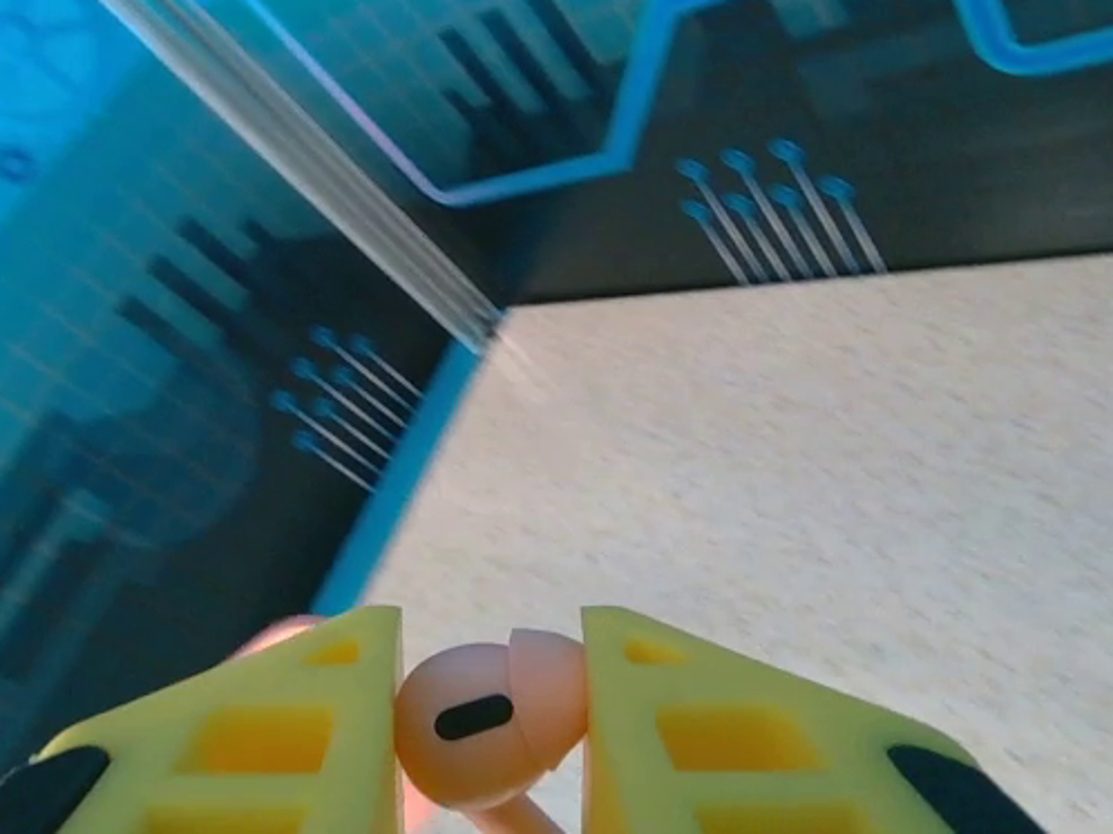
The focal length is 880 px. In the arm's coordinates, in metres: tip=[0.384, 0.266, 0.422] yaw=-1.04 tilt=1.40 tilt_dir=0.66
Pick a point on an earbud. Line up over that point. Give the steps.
Earbud: at (477, 723)
Where the gripper would land: (492, 653)
Offset right in the picture ≈ 0.002 m
Offset up in the picture ≈ -0.010 m
Picture right, in the arm's axes = (cos(yaw), sin(yaw)) = (cos(-1.04), sin(-1.04)) = (0.506, -0.862)
Picture up, in the arm's axes = (-sin(yaw), cos(yaw)) = (0.862, 0.506)
Move = offset right * picture right + offset up * picture up = 0.002 * (0.506, -0.862) + (-0.010) * (0.862, 0.506) = (-0.008, -0.007) m
Target = tip + move = (0.384, 0.266) + (-0.008, -0.007) = (0.376, 0.259) m
Length of the move = sqrt((-0.008)^2 + (-0.007)^2) = 0.011 m
Lined up before moving (within 0.02 m)? 0.011 < 0.02, so yes
